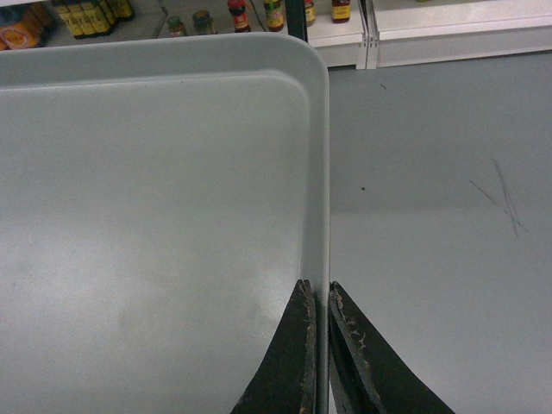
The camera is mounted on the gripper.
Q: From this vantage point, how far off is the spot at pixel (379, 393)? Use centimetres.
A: Estimated at 6.3 cm.
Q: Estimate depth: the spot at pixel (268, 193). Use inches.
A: Estimated at 5.0 in.
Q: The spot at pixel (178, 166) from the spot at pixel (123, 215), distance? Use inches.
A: Around 1.1 in, point to point.
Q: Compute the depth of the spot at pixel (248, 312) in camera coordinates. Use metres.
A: Close to 0.105 m.
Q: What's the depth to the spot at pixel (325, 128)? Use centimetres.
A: Its depth is about 11.6 cm.
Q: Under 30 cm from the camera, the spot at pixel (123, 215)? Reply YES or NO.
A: YES
